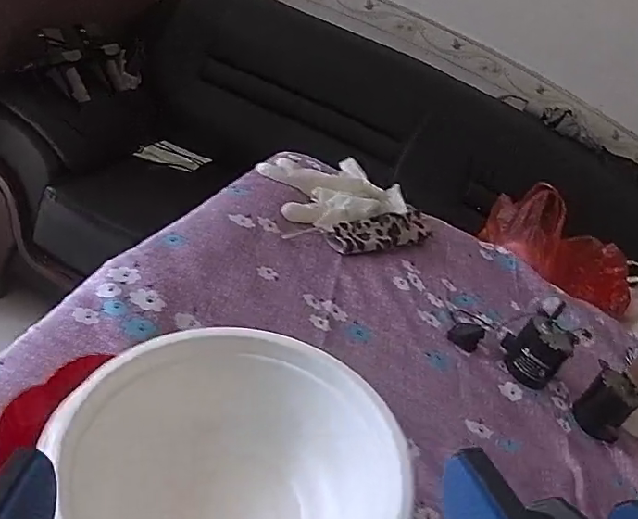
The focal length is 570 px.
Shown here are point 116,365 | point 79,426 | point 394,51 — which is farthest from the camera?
point 394,51

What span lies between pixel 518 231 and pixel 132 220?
876 millimetres

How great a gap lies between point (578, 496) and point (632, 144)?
5.257ft

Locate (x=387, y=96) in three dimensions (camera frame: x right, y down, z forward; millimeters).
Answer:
(201, -463, 1575)

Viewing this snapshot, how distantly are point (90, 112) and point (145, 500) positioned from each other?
1244 mm

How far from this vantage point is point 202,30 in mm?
1564

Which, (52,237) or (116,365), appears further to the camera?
(52,237)

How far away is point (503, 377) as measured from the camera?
55.2cm

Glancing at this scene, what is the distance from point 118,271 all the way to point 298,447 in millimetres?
240

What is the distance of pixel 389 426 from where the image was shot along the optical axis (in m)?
0.242

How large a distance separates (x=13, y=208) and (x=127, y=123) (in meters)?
0.372

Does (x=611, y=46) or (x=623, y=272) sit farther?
(x=611, y=46)

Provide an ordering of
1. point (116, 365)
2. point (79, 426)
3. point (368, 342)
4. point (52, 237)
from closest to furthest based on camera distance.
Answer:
point (79, 426) < point (116, 365) < point (368, 342) < point (52, 237)

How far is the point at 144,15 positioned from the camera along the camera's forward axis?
1.628 metres

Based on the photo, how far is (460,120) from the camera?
1561mm

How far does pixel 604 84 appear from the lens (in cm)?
163.5

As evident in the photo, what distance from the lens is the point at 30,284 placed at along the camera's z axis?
4.425ft

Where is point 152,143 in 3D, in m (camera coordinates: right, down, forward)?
(-0.462, -0.332, 1.535)

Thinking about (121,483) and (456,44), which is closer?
(121,483)

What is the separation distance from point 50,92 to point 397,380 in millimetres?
1152

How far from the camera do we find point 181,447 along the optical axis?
256 mm

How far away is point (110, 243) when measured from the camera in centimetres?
118.1

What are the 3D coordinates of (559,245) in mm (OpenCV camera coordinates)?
(581, -41, 1287)
